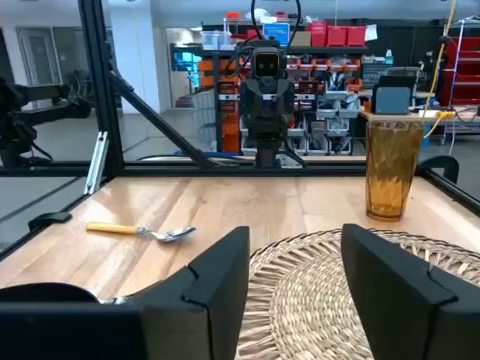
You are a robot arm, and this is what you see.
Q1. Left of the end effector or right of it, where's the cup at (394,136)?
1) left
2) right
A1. 2)

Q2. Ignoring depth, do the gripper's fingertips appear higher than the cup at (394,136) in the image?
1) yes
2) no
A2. 2)

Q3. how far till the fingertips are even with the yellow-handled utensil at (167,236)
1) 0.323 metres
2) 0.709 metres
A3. 1)

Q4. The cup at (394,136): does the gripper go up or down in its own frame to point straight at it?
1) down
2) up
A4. 1)

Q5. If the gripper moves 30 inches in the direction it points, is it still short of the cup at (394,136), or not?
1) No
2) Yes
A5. 1)

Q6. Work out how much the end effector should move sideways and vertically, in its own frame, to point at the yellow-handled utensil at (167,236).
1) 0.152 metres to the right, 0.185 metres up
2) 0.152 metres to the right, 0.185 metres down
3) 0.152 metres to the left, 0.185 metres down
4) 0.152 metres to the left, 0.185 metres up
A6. 3)

